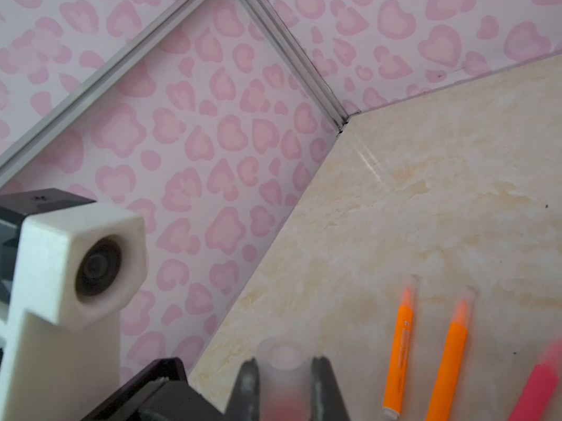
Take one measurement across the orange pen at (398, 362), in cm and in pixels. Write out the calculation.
True size ≈ 13.9 cm
Edge pixels: (390, 419), (411, 274)
Size in pixels = √((411 - 390)² + (419 - 274)²) = 147 px
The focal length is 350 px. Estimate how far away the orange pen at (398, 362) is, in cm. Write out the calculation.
Depth = focal length × true size / size in pixels = 350 × 13.9 / 147 = 33.1 cm
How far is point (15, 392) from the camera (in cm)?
10.4
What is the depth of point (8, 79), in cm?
53.5
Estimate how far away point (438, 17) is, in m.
0.578
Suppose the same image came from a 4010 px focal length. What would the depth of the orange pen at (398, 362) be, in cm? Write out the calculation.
Depth = focal length × true size / size in pixels = 4010 × 13.9 / 147 = 379.2 cm
